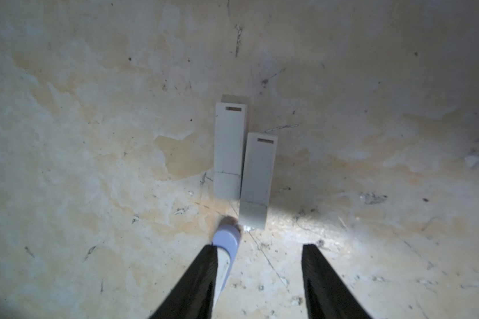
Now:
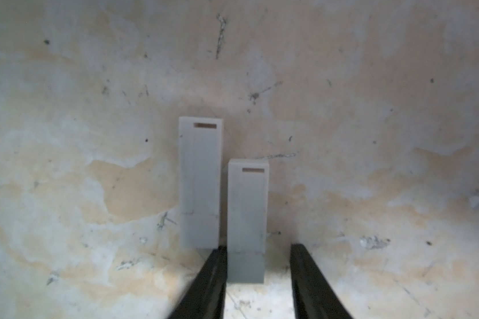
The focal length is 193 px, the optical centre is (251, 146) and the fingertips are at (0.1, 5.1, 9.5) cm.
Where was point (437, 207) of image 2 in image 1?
[431, 167]
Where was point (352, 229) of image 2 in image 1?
[350, 186]
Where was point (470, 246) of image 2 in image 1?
[470, 204]
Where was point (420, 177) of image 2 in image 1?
[412, 139]
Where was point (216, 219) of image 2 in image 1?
[239, 177]
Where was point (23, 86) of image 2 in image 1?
[117, 89]
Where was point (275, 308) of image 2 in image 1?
[289, 251]
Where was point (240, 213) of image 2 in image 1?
[256, 170]
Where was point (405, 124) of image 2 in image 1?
[394, 94]
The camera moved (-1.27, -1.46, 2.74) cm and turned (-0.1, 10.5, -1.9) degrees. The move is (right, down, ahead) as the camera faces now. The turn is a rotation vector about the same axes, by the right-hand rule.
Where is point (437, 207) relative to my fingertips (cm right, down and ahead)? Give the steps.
In image 1: (431, 167)
Lens distortion: small
Without the rotation = (431, 167) rotated by (0.1, -10.5, 1.9) degrees = (373, 169)
Disparity in x = 373 − 437 = -64 px
Pixels from centre = 373 − 251 = 122 px
Depth = (focal length × move right − pixels from centre × move ahead) / disparity = (193 × (-1.27) − 122 × 2.74) / (-64) = (-245.11 − 334.28) / (-64) = -579.39 / (-64) = 9.1 cm
Right of the camera ≈ 8.7 cm
Down from the camera ≈ 2.7 cm
Offset = (right, down, depth) − fingertips = (8.7, 2.7, 9.1) − (0.1, 5.1, 9.5) = (8.6, -2.4, -0.4) cm
Between the fingers? no
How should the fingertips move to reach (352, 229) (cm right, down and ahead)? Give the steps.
In image 1: (350, 186)
Lens distortion: small
Without the rotation = (350, 186) rotated by (0.1, -10.5, 1.9) degrees = (307, 185)
Disparity in x = 307 − 352 = -45 px
Pixels from centre = 307 − 251 = 56 px
Depth = (focal length × move right − pixels from centre × move ahead) / disparity = (193 × (-1.27) − 56 × 2.74) / (-45) = (-245.11 − 153.44) / (-45) = -398.55 / (-45) = 8.9 cm
Right of the camera ≈ 4.6 cm
Down from the camera ≈ 3.6 cm
Offset = (right, down, depth) − fingertips = (4.6, 3.6, 8.9) − (0.1, 5.1, 9.5) = (4.5, -1.5, -0.6) cm
Between the fingers? maybe
